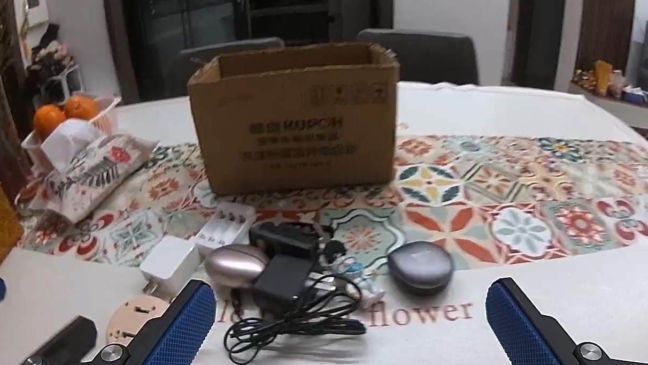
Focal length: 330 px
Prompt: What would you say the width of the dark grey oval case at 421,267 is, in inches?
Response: 2.2 in

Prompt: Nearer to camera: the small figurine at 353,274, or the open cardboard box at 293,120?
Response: the small figurine

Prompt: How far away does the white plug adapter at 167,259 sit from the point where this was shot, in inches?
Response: 10.9 in

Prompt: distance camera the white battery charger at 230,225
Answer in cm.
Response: 34.3 cm

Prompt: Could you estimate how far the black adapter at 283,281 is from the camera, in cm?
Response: 25.2 cm

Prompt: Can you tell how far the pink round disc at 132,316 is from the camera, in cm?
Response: 20.7 cm

